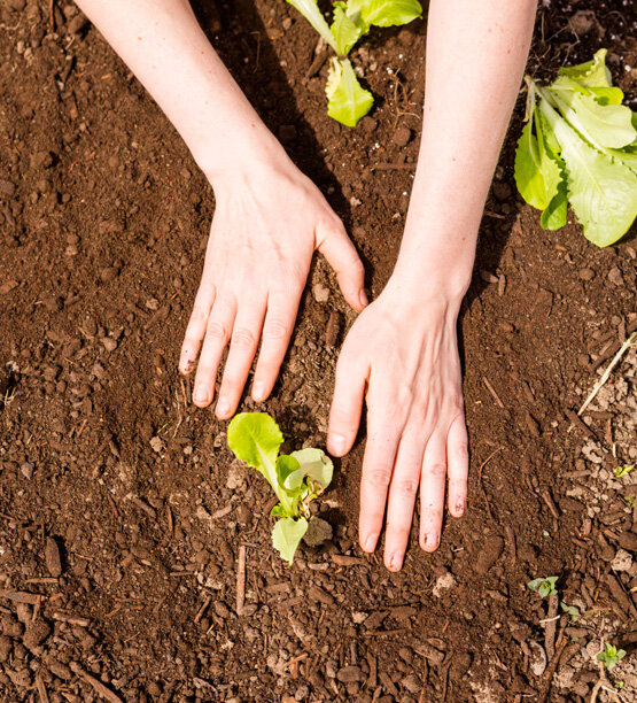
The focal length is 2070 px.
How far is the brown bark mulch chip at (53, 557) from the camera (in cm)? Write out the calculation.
Edge pixels: (50, 536), (55, 577)
Real span ≈ 2.7 cm
Span in pixels = √((55 - 50)² + (577 - 536)²) = 41 px
Distance from the camera = focal length × real span / span in pixels = 2070 × 2.7 / 41 = 136.3 cm
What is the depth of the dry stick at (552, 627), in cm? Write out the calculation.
Edge pixels: (557, 595), (548, 660)
Real span ≈ 4.3 cm
Span in pixels = √((557 - 548)² + (660 - 595)²) = 66 px
Distance from the camera = focal length × real span / span in pixels = 2070 × 4.3 / 66 = 134.9 cm
